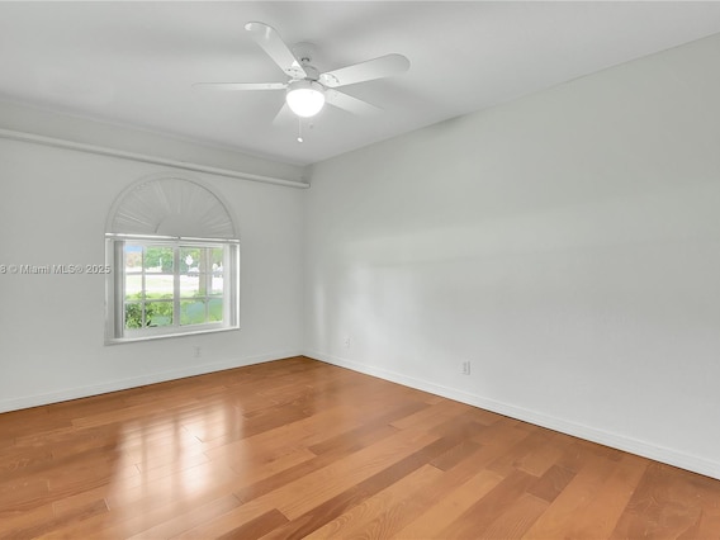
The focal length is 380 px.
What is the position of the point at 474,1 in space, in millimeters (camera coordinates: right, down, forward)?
(584, -1369, 1947)

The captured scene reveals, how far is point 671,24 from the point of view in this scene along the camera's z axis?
7.05 ft

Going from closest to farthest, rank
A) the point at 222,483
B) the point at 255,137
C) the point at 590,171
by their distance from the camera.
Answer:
the point at 222,483 < the point at 590,171 < the point at 255,137

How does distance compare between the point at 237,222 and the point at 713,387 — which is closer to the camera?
the point at 713,387

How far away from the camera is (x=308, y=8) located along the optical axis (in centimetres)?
197

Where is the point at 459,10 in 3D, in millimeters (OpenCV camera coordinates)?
(524, -1368, 2011)

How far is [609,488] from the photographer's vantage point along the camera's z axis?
2102 millimetres

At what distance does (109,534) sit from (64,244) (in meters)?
2.63

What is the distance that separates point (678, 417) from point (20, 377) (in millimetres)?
4821

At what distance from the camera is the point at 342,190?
4552 millimetres

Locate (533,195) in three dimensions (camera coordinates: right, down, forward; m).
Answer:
(1.35, -0.58, 2.98)

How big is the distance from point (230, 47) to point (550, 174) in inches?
94.2

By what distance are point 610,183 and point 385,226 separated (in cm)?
205

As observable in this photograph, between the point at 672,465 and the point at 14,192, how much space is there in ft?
16.8

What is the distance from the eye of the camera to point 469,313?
337 cm

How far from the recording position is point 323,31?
2.15 metres

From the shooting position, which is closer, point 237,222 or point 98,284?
point 98,284

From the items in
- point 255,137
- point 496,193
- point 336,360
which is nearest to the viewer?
point 496,193

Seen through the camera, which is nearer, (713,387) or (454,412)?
(713,387)

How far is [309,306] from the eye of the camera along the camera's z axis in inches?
197

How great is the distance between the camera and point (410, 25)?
7.00 feet

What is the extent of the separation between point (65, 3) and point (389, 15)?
5.49 ft

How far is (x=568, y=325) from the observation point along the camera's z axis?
2.80m
